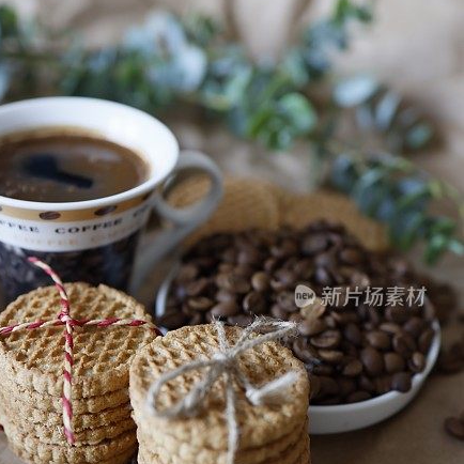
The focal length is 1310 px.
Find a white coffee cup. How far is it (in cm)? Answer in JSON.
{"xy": [89, 221], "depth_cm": 56.3}
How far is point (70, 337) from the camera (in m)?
0.524
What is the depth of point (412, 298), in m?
0.600
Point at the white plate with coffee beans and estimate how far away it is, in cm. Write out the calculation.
Position in the image: (330, 336)
Opposite edges: (189, 250), (427, 374)
Span in the image = sqrt((427 - 189)^2 + (374 - 250)^2) = 268 px
Real span: about 11.9 cm
Distance = focal length * real span / span in the image = 1310 * 11.9 / 268 = 58.2 cm
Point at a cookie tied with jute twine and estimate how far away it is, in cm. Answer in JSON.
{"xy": [221, 431], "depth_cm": 47.9}
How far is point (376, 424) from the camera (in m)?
0.584
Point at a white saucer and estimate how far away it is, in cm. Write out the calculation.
Position in the image: (348, 411)
Opposite edges: (155, 310), (401, 408)
Span in the image = sqrt((401 - 155)^2 + (408 - 310)^2) = 265 px
Real span: about 11.4 cm
Distance = focal length * real span / span in the image = 1310 * 11.4 / 265 = 56.4 cm
